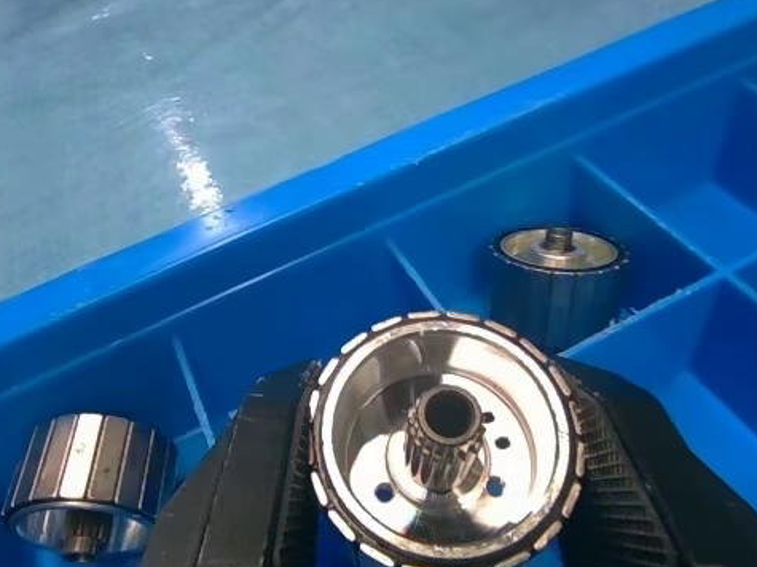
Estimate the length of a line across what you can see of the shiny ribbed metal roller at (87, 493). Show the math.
Actual span ≈ 3.1 cm
Edges: (62, 553), (120, 418)
Apparent span = √((120 − 62)² + (553 − 418)²) = 147 px
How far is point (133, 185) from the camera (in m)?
0.272
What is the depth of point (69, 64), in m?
0.355
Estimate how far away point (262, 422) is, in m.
0.078
